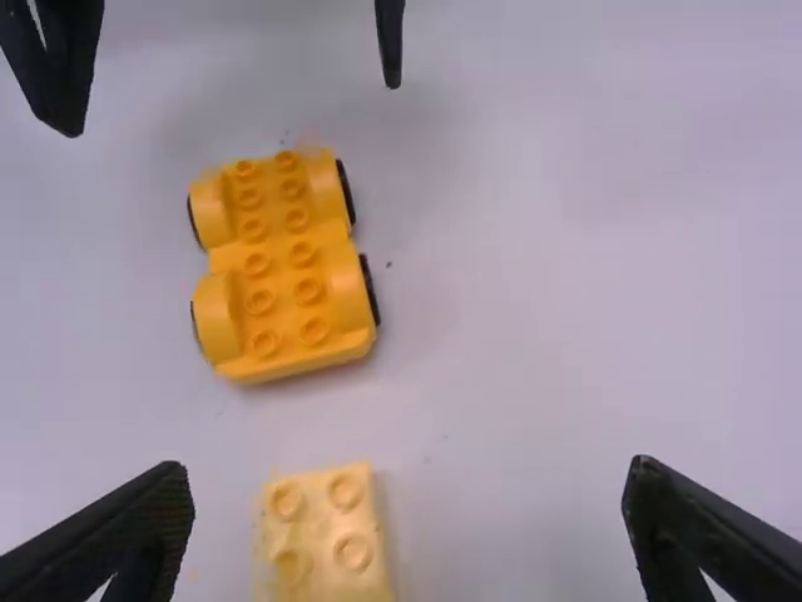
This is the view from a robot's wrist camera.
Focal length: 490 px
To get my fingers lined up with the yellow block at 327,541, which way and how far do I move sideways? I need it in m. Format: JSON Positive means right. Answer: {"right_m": -0.021}
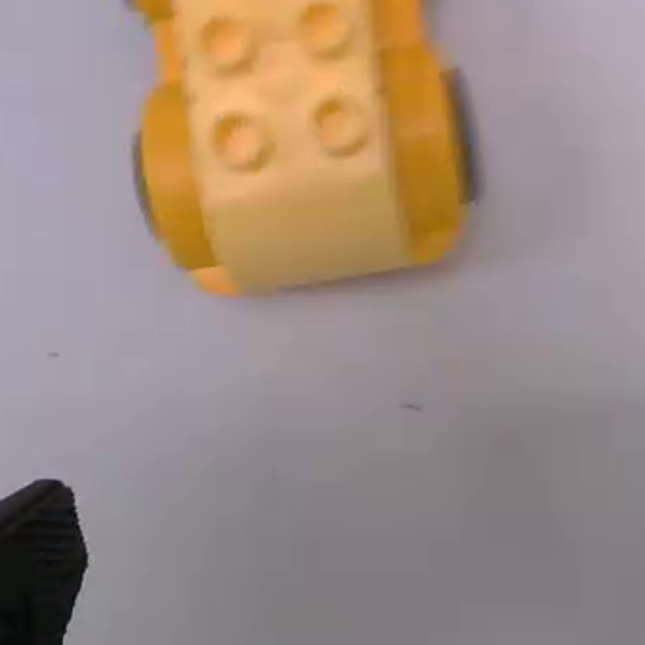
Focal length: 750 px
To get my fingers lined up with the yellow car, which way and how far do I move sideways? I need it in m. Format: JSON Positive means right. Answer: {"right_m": -0.026}
